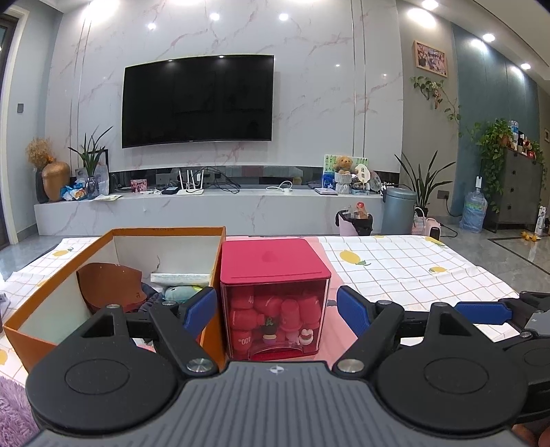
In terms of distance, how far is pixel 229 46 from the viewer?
1.580 m

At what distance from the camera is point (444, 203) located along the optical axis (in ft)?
7.247

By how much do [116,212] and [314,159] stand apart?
62.65 inches

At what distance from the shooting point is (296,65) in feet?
5.547

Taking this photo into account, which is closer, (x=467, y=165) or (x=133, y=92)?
(x=133, y=92)

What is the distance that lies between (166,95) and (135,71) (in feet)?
1.203

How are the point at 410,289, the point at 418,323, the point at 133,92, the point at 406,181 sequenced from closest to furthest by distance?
the point at 418,323
the point at 410,289
the point at 133,92
the point at 406,181

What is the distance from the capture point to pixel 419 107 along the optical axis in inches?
75.15

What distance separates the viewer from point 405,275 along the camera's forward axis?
476mm

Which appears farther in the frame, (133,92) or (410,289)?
(133,92)

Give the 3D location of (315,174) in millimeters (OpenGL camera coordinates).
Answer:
(305, 445, -2005)

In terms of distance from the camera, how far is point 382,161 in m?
2.014

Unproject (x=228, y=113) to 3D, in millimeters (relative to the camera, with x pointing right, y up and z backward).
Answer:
(-348, 839, -1681)

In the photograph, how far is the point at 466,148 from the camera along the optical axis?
6.755ft

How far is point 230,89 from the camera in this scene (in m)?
1.620

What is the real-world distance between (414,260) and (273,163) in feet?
5.068

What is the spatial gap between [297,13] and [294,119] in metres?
0.975

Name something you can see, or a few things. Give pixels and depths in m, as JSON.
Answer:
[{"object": "red box", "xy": [273, 292], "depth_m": 0.249}]
